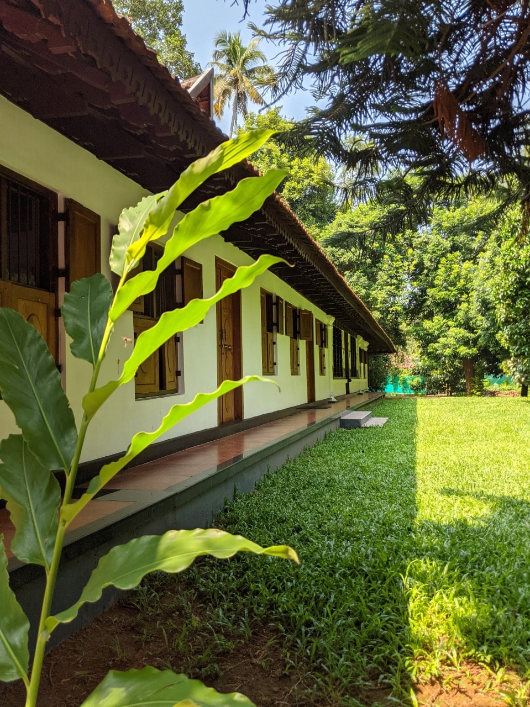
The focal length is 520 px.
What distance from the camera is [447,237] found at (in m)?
25.1

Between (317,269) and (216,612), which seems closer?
(216,612)

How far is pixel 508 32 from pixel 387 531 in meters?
3.36

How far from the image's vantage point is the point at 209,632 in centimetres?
236

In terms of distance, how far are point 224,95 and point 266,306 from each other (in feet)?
68.1

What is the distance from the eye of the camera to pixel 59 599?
2.24 meters

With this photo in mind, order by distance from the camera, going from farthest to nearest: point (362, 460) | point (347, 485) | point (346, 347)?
point (346, 347), point (362, 460), point (347, 485)

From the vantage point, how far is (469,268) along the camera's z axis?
76.3 feet

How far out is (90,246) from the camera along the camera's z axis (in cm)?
381

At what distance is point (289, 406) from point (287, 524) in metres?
6.19

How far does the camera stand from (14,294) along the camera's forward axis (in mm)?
3133

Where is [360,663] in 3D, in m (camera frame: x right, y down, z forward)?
(0.39, 1.26, 2.11)

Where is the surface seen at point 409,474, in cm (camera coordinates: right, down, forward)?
(155, 130, 555)

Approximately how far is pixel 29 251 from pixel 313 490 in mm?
3081

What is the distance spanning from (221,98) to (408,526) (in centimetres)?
2586

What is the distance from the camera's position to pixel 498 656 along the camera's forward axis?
2.12m

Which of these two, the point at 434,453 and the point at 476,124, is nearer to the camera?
the point at 476,124

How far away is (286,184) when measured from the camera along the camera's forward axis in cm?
2523

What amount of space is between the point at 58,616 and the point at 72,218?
319 centimetres

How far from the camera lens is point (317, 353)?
13.1 meters

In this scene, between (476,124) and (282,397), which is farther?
(282,397)

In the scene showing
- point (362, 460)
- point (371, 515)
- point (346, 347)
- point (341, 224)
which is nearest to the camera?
point (371, 515)

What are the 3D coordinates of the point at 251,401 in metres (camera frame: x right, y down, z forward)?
(-0.19, 0.71, 7.61)
